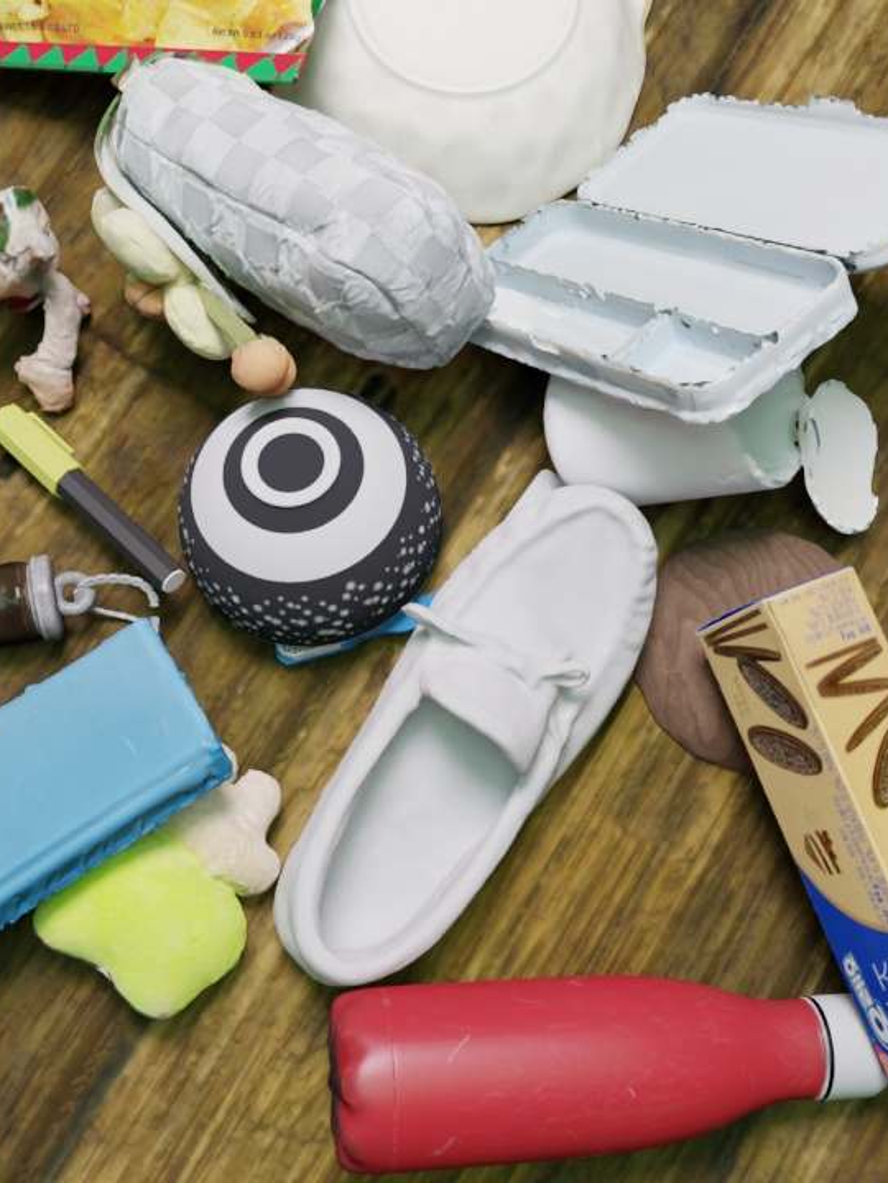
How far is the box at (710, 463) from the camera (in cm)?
70.1
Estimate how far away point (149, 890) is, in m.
0.635
